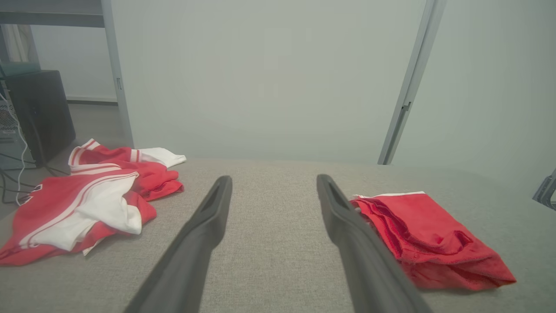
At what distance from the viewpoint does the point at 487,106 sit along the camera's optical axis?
83.7 cm

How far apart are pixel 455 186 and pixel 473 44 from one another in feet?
2.038

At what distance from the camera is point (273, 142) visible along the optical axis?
817 mm

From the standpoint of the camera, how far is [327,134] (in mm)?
824

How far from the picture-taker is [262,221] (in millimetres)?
306

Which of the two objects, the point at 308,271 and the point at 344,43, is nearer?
the point at 308,271

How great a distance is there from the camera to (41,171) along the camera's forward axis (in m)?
1.065

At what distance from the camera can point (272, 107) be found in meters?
0.758

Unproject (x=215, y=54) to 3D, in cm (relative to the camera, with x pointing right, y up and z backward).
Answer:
(-19.3, 35.0, -66.6)

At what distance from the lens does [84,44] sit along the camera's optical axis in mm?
2139

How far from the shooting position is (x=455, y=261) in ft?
0.688

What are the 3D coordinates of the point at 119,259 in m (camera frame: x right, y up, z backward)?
(-0.176, -0.104, -0.234)

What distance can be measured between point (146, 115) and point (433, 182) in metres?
0.864

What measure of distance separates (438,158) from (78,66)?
331.7 centimetres

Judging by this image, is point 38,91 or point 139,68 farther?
point 38,91

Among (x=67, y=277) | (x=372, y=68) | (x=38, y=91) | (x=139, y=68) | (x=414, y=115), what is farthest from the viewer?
(x=38, y=91)

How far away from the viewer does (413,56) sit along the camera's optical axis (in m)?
0.733

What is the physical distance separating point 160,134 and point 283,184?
1.893ft

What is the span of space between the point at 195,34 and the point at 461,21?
0.881m

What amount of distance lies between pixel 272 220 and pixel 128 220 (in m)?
0.181

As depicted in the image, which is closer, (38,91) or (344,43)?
(344,43)

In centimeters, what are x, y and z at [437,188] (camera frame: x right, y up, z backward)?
(34.7, -4.7, -45.4)

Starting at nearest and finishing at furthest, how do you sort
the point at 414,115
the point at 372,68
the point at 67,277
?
the point at 67,277
the point at 372,68
the point at 414,115
